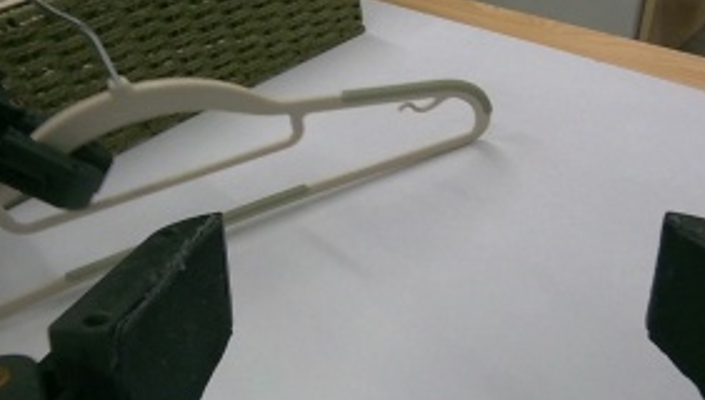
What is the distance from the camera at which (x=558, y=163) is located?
1.155ft

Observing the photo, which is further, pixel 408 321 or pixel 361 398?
pixel 408 321

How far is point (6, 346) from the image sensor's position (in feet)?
0.99

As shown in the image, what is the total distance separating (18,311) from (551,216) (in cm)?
31.3

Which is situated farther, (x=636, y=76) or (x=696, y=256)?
(x=636, y=76)

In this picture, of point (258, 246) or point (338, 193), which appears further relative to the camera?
point (338, 193)

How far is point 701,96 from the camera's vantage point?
1.271 ft

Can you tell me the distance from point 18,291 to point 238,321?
14.4cm

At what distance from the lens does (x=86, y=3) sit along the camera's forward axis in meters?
0.38

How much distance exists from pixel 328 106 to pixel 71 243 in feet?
0.63

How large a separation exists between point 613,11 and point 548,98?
48.72 inches

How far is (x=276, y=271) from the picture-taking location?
1.036 feet

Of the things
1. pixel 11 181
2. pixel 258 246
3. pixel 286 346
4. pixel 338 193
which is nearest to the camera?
pixel 11 181

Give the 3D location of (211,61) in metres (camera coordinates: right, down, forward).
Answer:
(-0.116, -0.115, 0.459)

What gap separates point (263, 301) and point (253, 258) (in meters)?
0.04

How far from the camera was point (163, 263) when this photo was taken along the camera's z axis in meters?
0.08

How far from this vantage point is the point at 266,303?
0.30 metres

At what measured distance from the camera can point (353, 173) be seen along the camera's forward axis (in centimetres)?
36.7

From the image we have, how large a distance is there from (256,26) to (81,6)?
0.14 m

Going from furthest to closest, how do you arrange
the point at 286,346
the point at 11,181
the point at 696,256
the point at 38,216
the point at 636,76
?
the point at 636,76, the point at 38,216, the point at 286,346, the point at 11,181, the point at 696,256

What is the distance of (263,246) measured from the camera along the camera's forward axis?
1.094 feet

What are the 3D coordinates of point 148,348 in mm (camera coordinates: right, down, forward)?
(-26, 19, 71)

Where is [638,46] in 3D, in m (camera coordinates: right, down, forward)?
(0.270, -0.145, 0.493)
